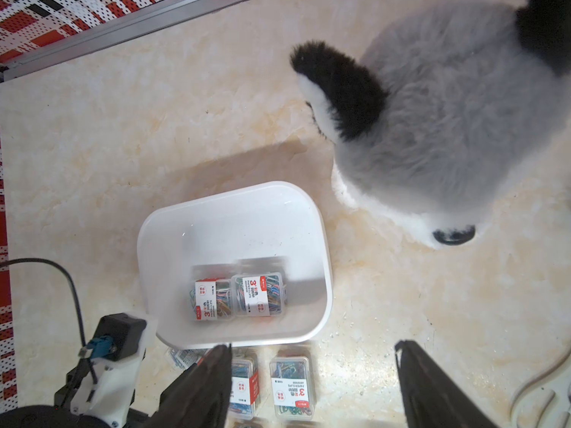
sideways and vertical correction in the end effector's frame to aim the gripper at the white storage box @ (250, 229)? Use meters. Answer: 0.089 to the left, 0.083 down
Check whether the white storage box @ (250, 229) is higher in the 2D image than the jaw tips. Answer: yes
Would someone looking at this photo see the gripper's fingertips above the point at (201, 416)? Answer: yes
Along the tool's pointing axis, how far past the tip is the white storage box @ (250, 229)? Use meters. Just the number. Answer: 0.247
